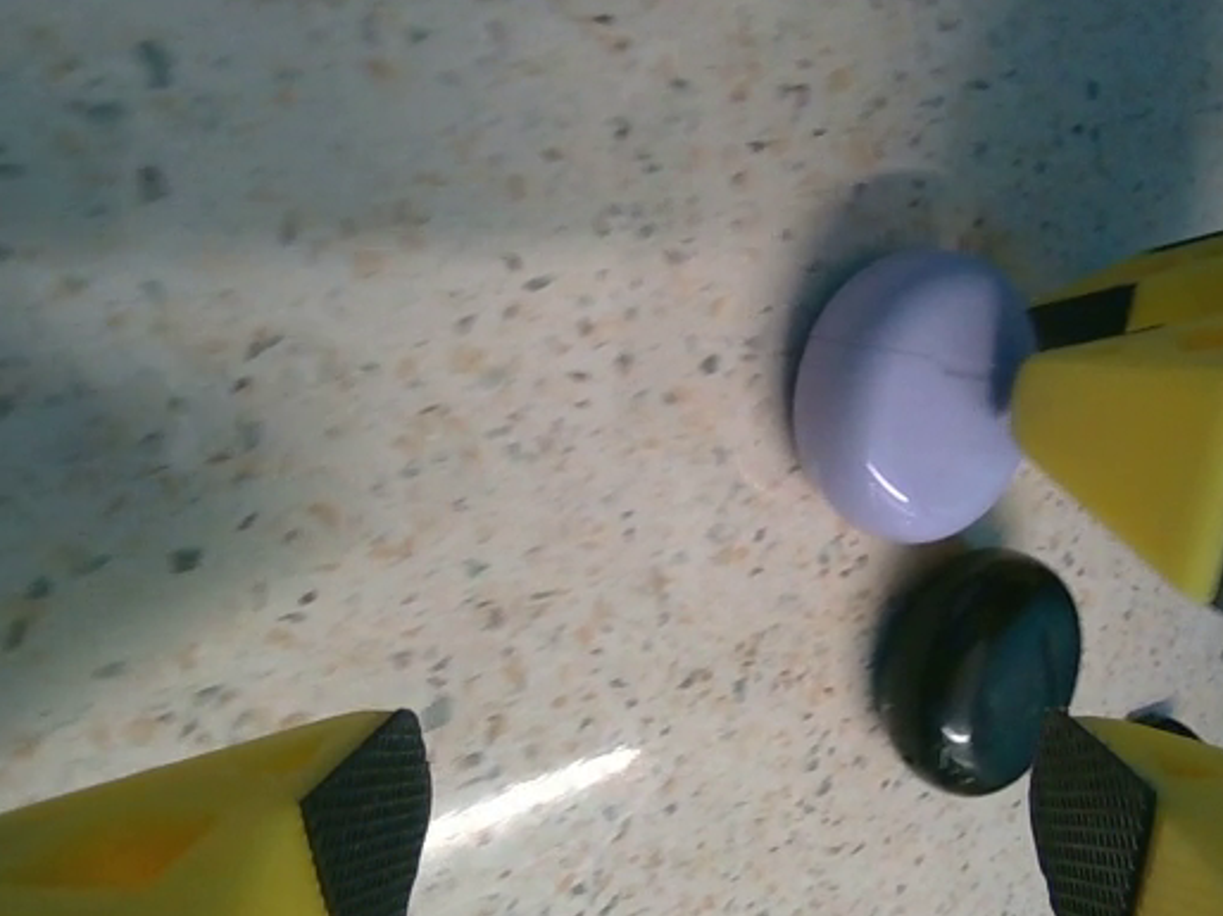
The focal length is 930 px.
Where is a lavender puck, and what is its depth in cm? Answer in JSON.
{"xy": [907, 422], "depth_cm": 14.2}
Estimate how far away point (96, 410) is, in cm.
9.4
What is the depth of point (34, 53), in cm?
8.6
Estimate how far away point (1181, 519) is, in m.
0.12
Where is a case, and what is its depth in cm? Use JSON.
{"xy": [976, 667], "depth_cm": 16.9}
